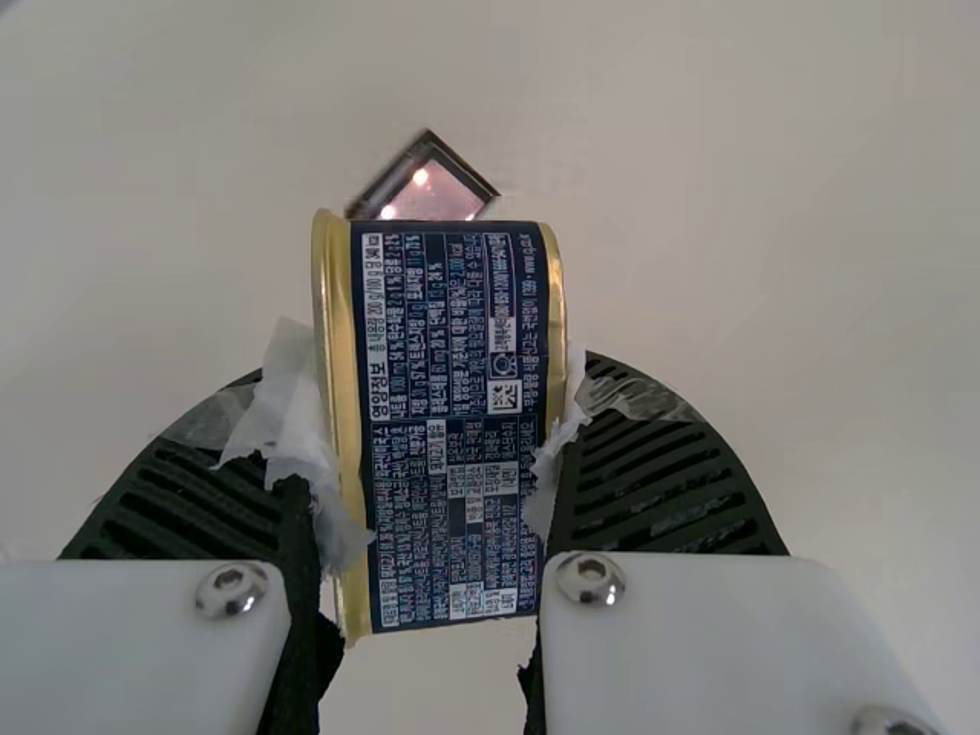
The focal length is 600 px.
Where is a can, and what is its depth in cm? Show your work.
Position in the image: (440, 314)
Opposite edges: (434, 222), (457, 622)
Size in pixels = √((457 - 434)² + (622 - 222)²) = 401 px
Actual size ≈ 7.8 cm
Depth = focal length · actual size / size in pixels = 600 · 7.8 / 401 = 11.7 cm
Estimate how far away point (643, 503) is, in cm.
8.8
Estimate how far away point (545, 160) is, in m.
0.302
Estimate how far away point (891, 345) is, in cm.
30.8
